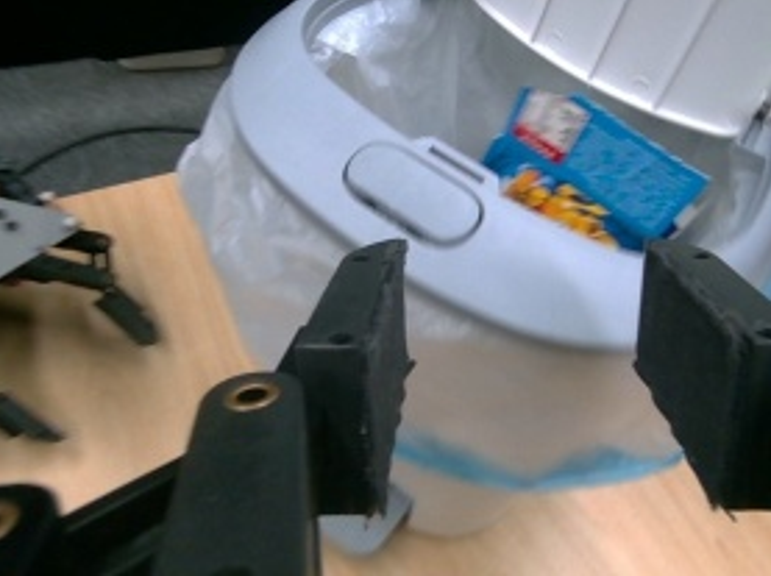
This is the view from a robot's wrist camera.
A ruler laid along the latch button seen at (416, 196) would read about 1.6 inches.
